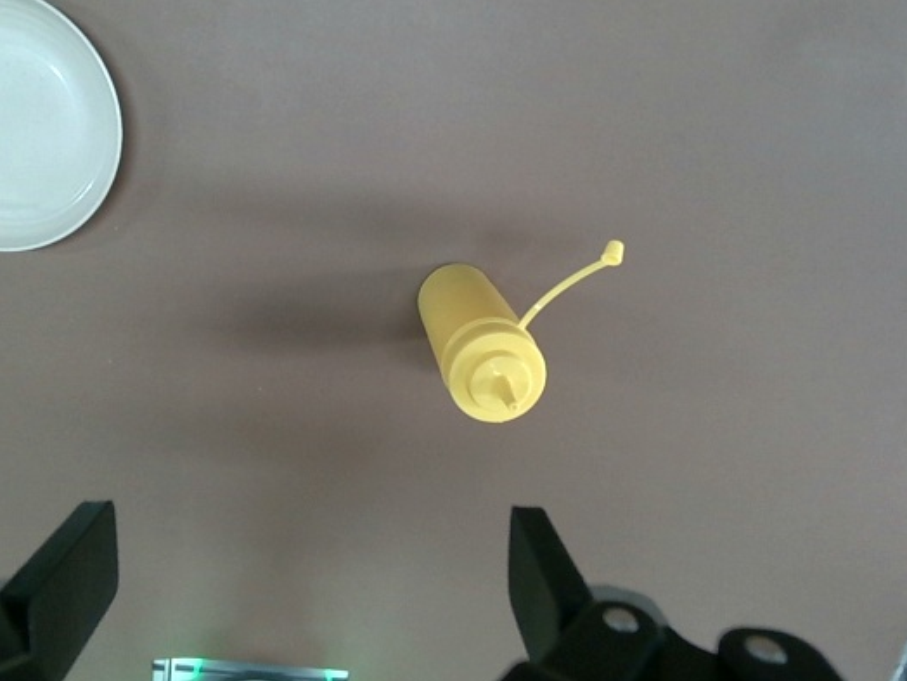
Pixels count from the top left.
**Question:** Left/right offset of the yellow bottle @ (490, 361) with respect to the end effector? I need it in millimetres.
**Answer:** 90 to the right

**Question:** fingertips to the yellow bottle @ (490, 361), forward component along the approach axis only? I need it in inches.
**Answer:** 9.4

